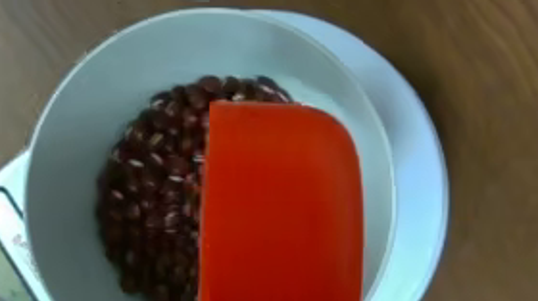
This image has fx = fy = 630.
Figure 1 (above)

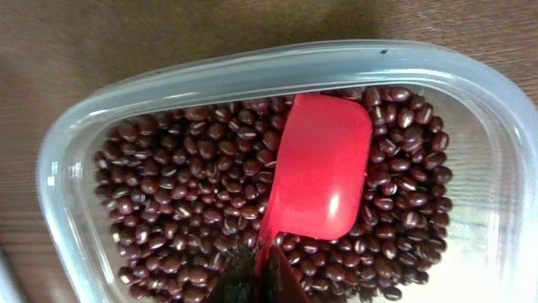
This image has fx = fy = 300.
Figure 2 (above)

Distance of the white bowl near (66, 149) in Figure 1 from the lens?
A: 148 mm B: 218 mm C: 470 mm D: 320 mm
B
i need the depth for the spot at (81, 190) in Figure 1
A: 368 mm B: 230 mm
B
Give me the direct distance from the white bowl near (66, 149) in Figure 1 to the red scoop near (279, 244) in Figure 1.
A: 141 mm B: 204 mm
A
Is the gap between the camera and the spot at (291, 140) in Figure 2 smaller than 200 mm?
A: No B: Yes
B
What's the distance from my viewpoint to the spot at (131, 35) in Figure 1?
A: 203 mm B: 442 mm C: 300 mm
A
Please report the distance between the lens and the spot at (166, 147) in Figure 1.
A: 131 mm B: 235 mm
B
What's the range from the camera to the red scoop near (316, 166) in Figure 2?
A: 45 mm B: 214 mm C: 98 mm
C
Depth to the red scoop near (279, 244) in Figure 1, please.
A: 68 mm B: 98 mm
B
